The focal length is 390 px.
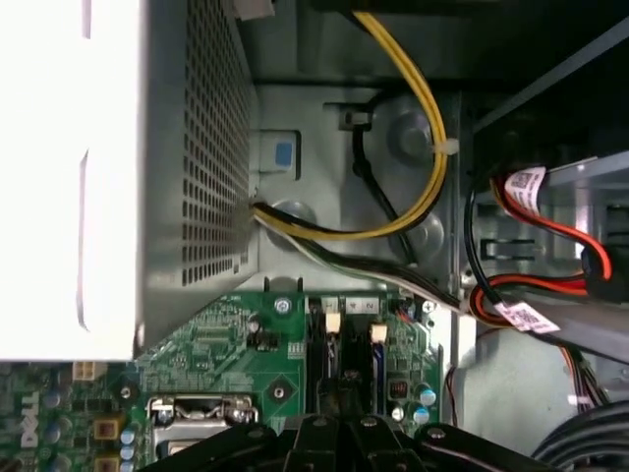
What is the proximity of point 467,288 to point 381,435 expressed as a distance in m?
0.120

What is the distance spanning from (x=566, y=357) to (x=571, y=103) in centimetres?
10.6

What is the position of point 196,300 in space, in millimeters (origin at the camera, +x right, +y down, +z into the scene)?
(-24, 12, 80)

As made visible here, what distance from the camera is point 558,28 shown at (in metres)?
0.138

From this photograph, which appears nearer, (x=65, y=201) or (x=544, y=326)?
(x=65, y=201)

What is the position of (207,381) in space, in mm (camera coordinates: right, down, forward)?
(-52, 69, 192)

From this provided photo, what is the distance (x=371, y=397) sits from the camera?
184 millimetres

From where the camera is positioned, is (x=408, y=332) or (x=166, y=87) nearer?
(x=166, y=87)

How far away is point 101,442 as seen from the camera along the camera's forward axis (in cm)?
18.8

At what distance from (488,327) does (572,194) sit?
0.084 m

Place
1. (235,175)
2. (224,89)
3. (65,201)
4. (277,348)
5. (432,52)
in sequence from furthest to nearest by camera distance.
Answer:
(277,348) → (432,52) → (235,175) → (224,89) → (65,201)

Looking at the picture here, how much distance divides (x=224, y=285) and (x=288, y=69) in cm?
12.3

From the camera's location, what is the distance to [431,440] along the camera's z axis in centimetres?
9.5

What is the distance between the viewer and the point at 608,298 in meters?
0.121

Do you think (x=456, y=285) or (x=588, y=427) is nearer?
(x=588, y=427)

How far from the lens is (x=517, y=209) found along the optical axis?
0.144m

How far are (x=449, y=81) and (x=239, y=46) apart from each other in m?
0.113

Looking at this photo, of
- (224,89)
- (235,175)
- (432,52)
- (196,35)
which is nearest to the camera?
(196,35)

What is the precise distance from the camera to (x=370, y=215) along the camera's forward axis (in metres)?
0.207

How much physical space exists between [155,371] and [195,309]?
0.134m

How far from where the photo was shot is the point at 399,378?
192 mm

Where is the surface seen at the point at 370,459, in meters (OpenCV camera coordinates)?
(0.012, 0.047, 0.083)

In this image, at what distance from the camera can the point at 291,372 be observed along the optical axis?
19.4cm
